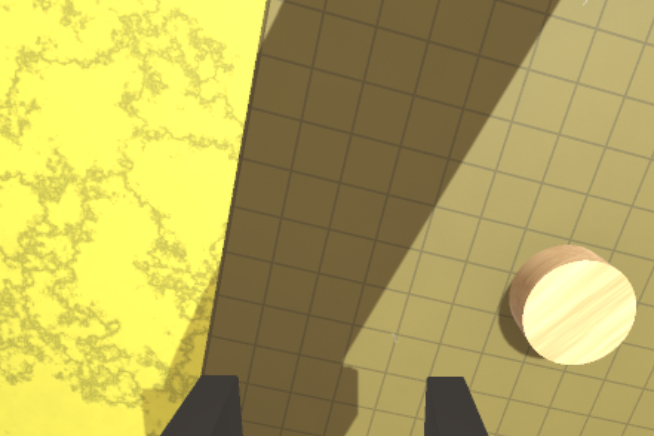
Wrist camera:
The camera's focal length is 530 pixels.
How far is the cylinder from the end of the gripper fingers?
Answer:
13.1 cm
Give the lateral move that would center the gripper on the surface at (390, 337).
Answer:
right 1.6 cm
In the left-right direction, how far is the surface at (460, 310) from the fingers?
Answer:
right 4.6 cm
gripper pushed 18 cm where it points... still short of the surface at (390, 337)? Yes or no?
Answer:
no
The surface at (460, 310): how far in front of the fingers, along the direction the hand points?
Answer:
11.8 cm
